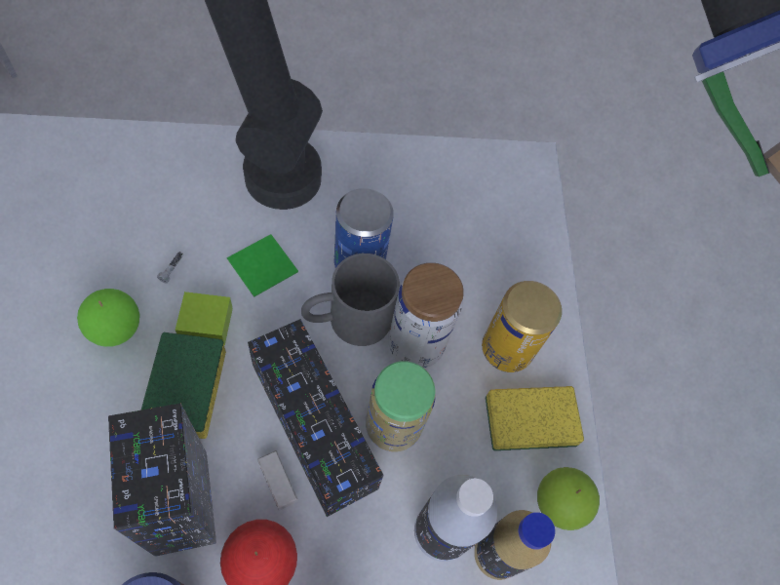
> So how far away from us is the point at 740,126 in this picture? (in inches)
26.1 inches
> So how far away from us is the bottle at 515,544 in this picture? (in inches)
25.9 inches
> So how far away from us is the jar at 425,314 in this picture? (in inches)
29.3 inches
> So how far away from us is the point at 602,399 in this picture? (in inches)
61.6 inches
